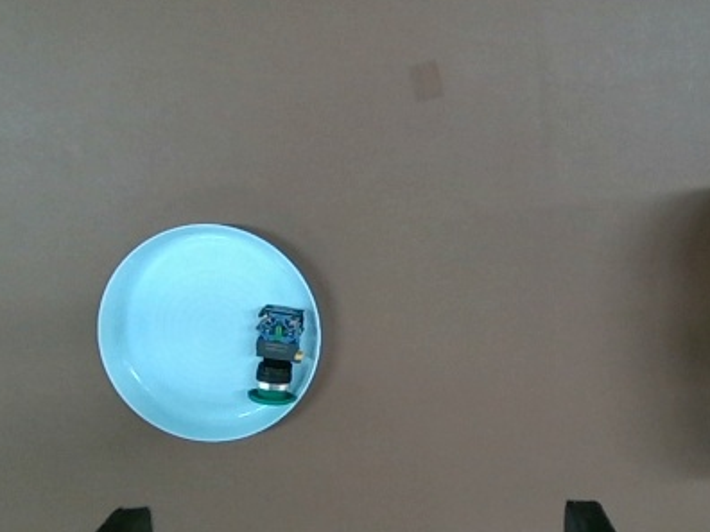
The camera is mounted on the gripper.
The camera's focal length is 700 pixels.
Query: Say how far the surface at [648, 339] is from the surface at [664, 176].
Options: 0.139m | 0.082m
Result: 0.139m
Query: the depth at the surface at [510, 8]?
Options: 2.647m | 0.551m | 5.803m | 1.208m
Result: 0.551m
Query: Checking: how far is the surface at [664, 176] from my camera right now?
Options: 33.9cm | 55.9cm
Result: 55.9cm
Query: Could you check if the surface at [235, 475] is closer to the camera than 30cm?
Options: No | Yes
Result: No
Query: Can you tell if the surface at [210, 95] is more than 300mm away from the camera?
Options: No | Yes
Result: Yes
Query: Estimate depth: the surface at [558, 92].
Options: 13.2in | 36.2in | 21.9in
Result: 21.9in
